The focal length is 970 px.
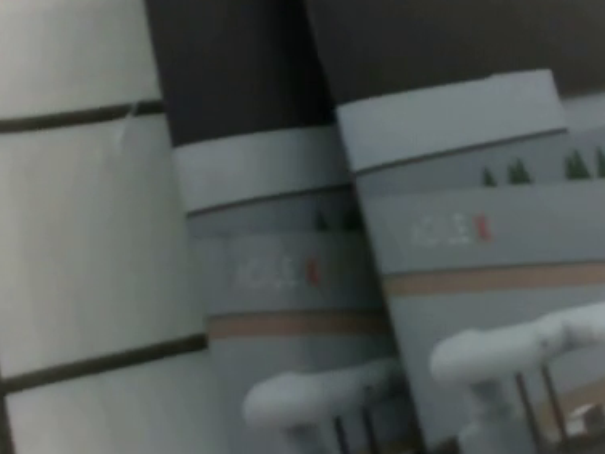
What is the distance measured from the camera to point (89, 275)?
0.183m

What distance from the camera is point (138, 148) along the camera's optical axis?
0.195 metres

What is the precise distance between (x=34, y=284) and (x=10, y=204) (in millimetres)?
16

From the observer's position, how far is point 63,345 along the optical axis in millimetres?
178

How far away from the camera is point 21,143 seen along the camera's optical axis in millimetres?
188

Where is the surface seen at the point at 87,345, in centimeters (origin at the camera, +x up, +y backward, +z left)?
(-2.2, -18.0, 3.9)

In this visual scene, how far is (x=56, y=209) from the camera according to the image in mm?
186

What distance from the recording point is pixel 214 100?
0.169 metres

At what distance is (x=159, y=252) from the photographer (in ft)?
0.619

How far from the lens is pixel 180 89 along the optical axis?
169mm

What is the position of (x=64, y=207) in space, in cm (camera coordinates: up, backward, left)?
(0.3, -18.6, 4.4)

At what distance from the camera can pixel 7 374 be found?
175 mm

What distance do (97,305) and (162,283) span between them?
0.042ft

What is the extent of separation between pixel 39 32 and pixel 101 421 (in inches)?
3.04

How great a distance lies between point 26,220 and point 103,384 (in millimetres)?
34

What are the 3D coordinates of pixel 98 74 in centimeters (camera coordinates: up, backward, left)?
(3.0, -19.8, 4.0)
